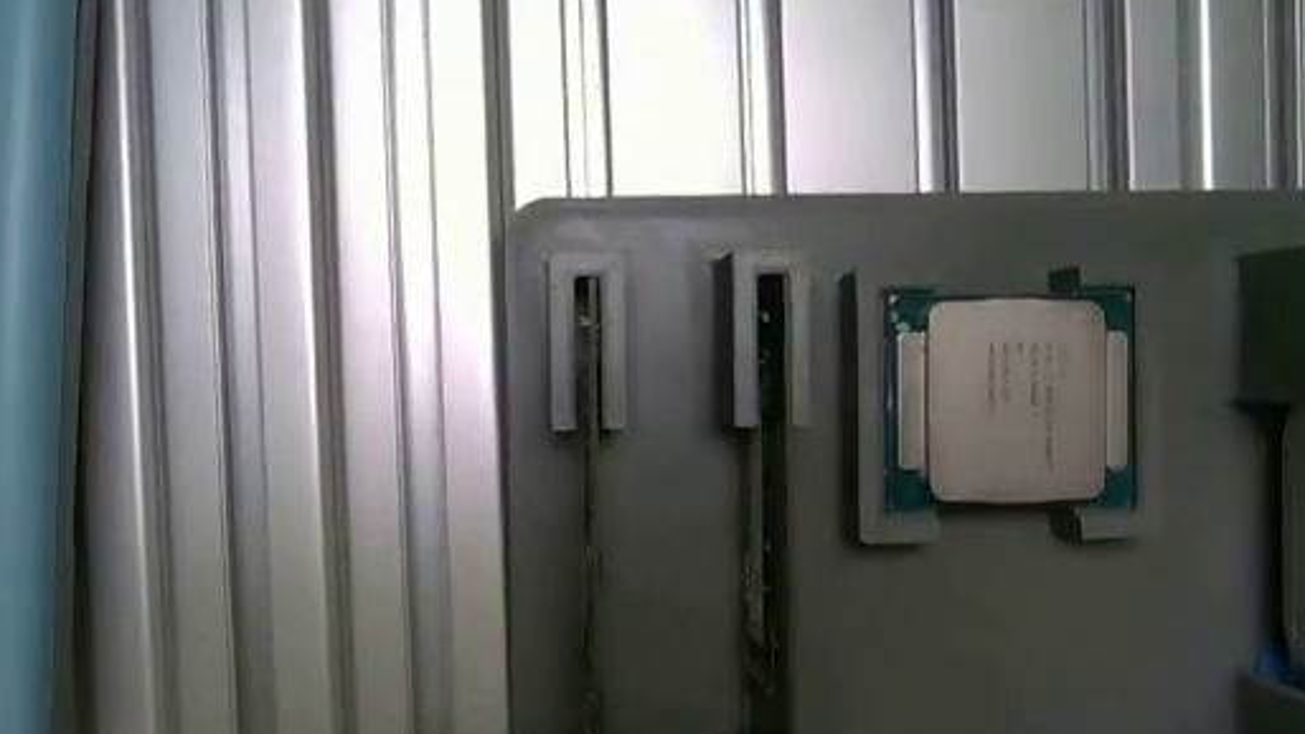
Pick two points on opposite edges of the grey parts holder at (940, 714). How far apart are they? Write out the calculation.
Actual size ~ 16.9 cm
Opposite edges: (511, 567), (1270, 567)
Size in pixels = 1270 - 511 = 759 px
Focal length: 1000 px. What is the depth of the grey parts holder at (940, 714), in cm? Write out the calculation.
Distance = focal length * actual size / size in pixels = 1000 * 16.9 / 759 = 22.3 cm
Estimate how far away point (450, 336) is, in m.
0.230
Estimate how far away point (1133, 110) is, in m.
0.228
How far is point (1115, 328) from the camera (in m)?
0.209
